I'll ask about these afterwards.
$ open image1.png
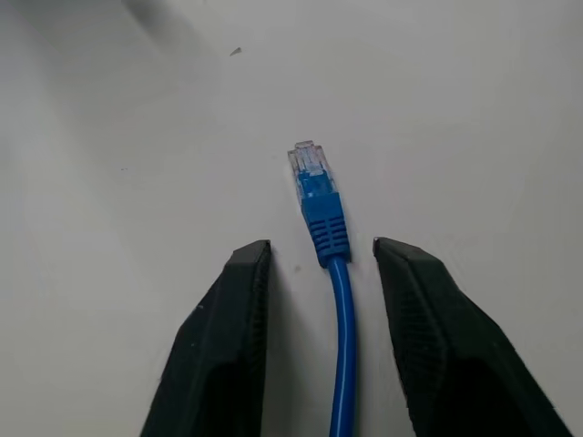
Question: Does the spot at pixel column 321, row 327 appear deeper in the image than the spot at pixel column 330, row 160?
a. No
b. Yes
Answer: a

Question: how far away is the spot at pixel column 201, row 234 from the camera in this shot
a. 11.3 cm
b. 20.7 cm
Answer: a

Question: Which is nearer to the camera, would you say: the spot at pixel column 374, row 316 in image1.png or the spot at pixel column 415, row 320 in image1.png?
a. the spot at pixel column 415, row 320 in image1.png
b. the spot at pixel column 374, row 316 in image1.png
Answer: a

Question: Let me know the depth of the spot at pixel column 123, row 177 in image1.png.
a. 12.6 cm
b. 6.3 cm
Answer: a

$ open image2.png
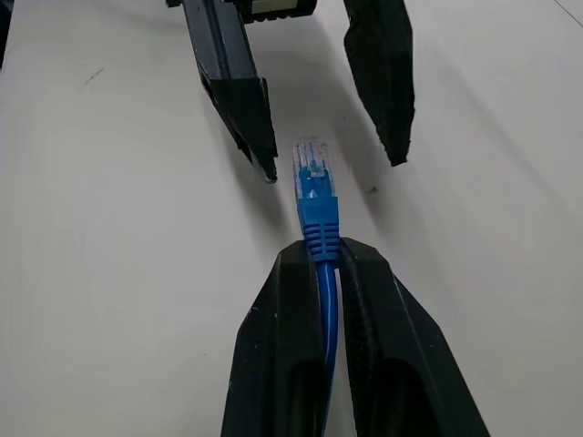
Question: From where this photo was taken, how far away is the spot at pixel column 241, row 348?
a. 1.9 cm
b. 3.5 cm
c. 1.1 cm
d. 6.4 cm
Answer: d

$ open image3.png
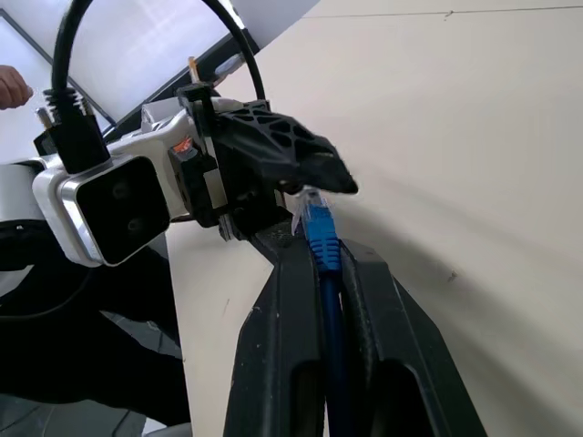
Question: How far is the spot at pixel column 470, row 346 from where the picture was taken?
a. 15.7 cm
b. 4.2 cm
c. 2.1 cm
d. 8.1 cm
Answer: a

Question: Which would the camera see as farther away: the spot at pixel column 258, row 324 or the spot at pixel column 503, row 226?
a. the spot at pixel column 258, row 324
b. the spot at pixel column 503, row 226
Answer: b

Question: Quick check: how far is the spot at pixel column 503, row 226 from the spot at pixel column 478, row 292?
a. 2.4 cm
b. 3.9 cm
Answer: b

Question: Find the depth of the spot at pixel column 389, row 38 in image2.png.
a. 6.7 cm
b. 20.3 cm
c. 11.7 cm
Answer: c

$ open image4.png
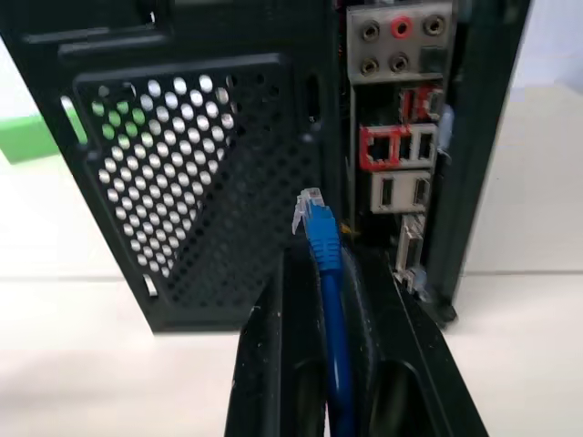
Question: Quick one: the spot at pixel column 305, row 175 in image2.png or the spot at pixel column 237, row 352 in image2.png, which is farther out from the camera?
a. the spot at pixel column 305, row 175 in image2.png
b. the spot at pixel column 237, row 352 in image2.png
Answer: a

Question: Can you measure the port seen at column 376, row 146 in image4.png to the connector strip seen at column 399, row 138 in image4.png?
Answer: 1.1 cm

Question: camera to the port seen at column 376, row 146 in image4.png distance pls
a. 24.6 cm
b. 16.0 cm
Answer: b

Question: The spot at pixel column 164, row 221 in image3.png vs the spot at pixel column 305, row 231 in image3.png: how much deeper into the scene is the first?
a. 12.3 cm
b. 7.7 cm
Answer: b

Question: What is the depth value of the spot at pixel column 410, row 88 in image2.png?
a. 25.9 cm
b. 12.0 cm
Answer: b

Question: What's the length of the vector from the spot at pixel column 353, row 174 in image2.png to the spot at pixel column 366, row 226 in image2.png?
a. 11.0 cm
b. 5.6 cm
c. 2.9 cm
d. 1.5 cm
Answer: c

